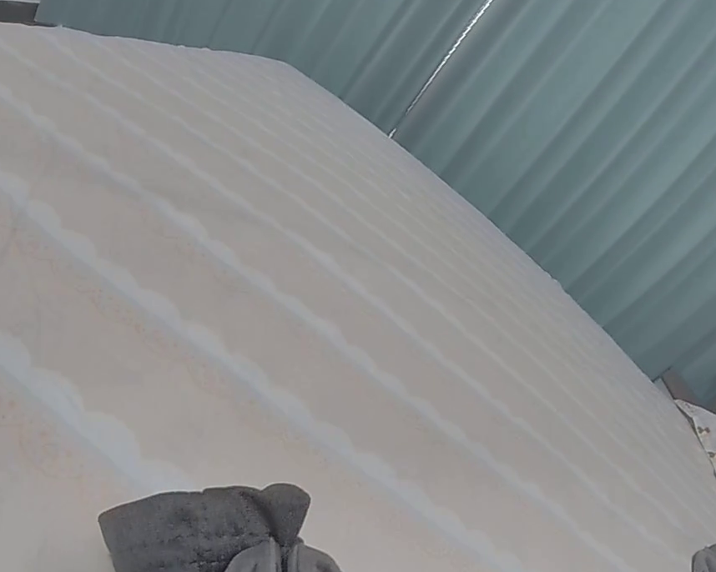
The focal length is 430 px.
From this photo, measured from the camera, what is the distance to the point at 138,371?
17.6 cm

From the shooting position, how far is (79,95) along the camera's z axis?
328mm

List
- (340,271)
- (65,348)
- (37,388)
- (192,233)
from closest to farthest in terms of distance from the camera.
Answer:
(37,388), (65,348), (192,233), (340,271)

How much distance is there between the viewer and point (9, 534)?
97 millimetres

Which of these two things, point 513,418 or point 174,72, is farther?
point 174,72

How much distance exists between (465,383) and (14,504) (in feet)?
1.09

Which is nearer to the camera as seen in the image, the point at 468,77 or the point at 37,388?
the point at 37,388

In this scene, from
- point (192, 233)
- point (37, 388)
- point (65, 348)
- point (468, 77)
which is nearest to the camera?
point (37, 388)

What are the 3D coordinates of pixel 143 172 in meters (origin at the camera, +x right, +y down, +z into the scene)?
(-0.156, -0.088, 0.295)

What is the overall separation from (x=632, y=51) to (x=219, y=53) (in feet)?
3.94

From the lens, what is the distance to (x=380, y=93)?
1.40m

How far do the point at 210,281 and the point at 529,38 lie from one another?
54.46 inches

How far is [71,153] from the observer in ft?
0.85

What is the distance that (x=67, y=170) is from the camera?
24.3 centimetres

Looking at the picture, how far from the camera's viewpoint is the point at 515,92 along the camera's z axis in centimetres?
129.9

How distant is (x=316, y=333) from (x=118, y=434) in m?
0.15

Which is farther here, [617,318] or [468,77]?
[617,318]

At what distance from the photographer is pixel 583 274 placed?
1.46 m

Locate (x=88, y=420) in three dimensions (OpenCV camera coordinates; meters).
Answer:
(-0.105, 0.052, 0.144)

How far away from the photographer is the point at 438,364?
1.175ft

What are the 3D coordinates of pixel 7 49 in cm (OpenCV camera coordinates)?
(-32.9, -24.6, 31.5)

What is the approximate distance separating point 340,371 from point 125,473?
0.498 ft

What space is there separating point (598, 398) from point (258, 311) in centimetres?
58.9
